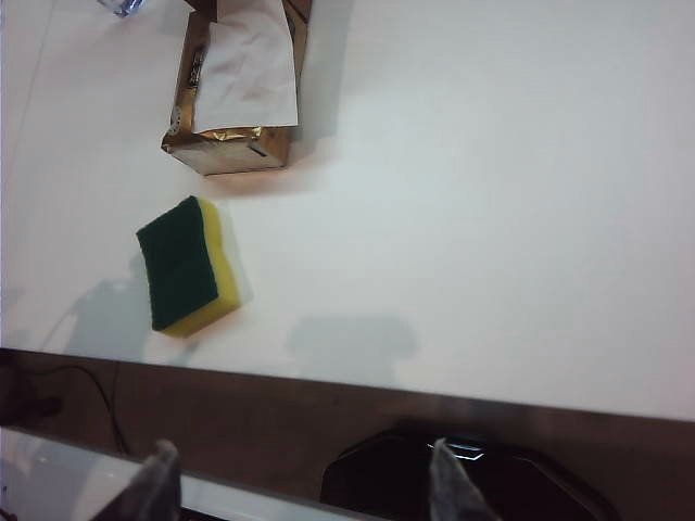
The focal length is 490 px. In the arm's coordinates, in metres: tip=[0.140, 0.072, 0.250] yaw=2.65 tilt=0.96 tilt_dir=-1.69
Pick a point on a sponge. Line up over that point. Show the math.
Sponge: pixel (188, 266)
Spot straight below the gripper: (600, 431)
Offset right in the image: about -0.252 m
Offset up in the image: about 0.125 m
Image right, in the arm's axes = (cos(yaw), sin(yaw)) = (cos(2.65), sin(2.65)) = (-0.882, 0.472)
Image up, in the arm's axes = (-sin(yaw), cos(yaw)) = (-0.472, -0.882)
Move = offset right * image right + offset up * image up = -0.252 * (-0.882, 0.472) + 0.125 * (-0.472, -0.882) = (0.163, -0.229) m
New position = tip + move = (0.140, 0.072) + (0.163, -0.229) = (0.303, -0.157) m
Distance to move = sqrt(0.163^2 + (-0.229)^2) = 0.281 m
Already lined up (within 0.02 m)? 0.281 >= 0.02, so no
